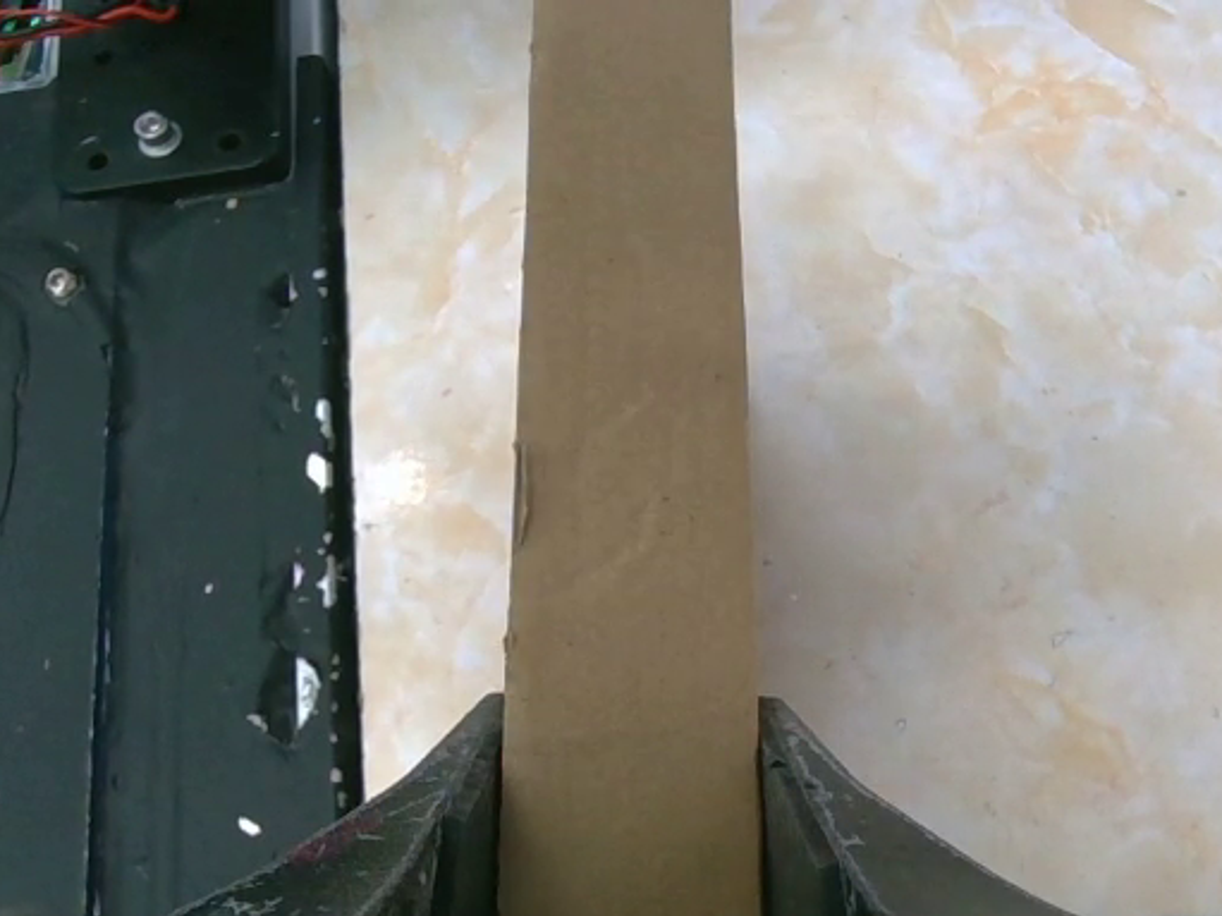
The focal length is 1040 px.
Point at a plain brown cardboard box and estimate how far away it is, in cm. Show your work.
Location: (627, 811)
Opposite edges: (512, 573), (752, 573)
Size in the image = 752 - 512 = 240 px
Real size: about 2.9 cm
Distance from the camera = focal length * real size / size in the image = 1040 * 2.9 / 240 = 12.6 cm
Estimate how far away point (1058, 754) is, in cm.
25.0
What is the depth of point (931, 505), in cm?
27.1
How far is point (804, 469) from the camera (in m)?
0.276
